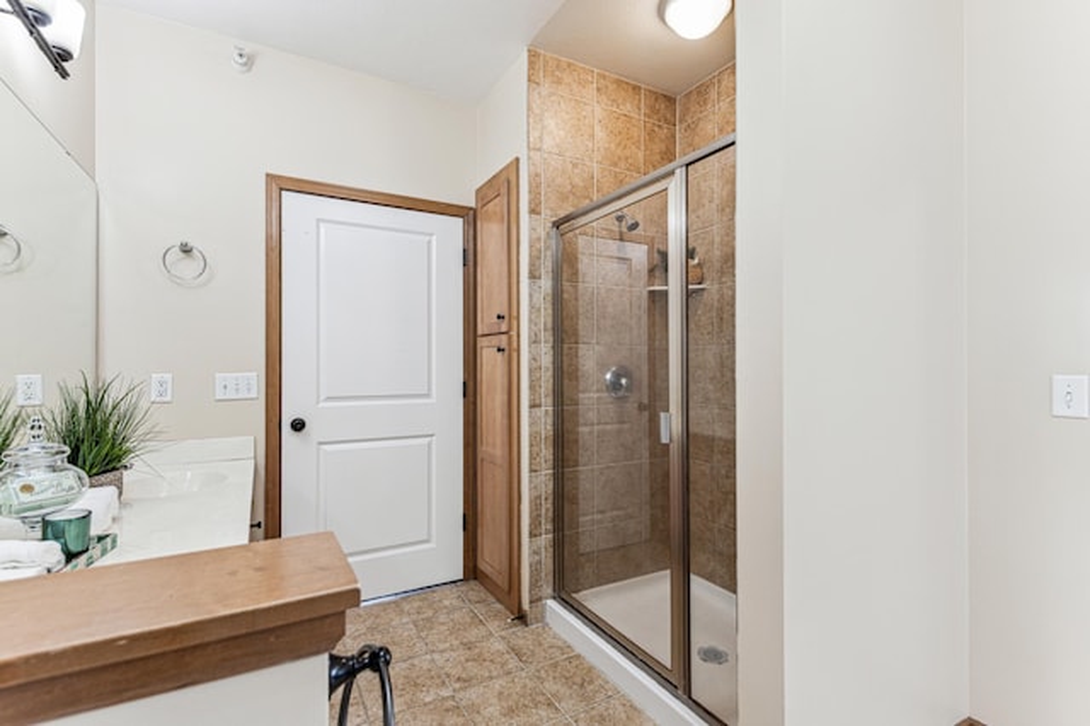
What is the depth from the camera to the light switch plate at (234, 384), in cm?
232.4
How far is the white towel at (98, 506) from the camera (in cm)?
116.4
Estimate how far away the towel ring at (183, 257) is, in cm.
223.2
